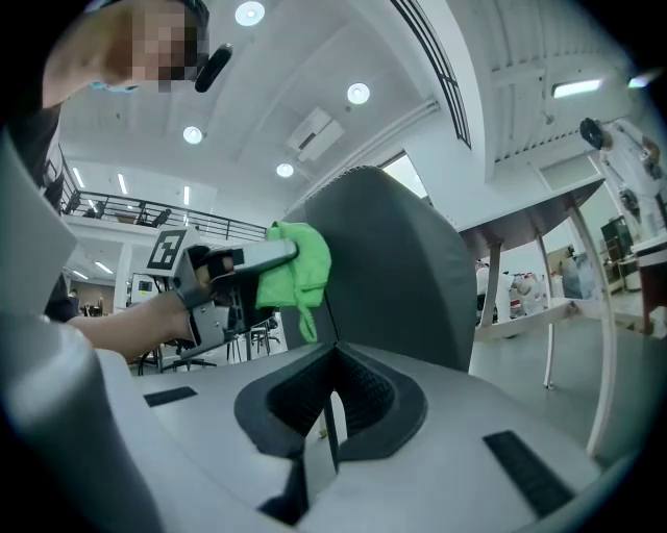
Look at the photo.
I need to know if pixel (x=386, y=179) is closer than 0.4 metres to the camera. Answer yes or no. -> Yes
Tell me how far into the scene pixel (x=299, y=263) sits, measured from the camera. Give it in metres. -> 0.190 metres
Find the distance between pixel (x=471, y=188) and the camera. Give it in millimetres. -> 2452 millimetres
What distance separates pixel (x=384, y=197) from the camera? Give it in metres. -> 0.209 metres
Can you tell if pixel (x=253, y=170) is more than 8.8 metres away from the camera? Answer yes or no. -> No
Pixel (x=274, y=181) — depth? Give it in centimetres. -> 598.3 centimetres
